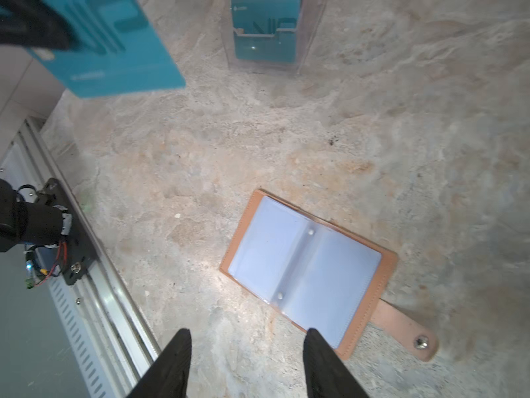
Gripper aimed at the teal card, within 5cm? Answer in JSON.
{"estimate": false}
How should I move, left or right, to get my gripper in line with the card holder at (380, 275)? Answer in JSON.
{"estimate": "right"}
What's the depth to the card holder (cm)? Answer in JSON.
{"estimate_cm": 21.2}
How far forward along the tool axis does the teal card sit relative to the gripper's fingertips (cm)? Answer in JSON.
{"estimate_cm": 6.6}
